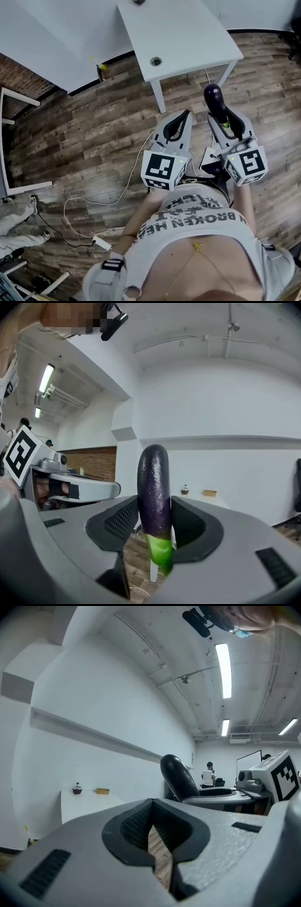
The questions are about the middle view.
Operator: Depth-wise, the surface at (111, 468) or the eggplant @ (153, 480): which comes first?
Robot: Should be the eggplant @ (153, 480).
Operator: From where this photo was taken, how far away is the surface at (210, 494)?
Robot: The depth is 0.896m.
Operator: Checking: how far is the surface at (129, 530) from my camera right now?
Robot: Looks like 0.083m.
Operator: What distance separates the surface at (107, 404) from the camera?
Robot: 2.016m or so.
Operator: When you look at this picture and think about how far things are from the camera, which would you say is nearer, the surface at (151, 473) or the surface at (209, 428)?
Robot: Looks like the surface at (151, 473).
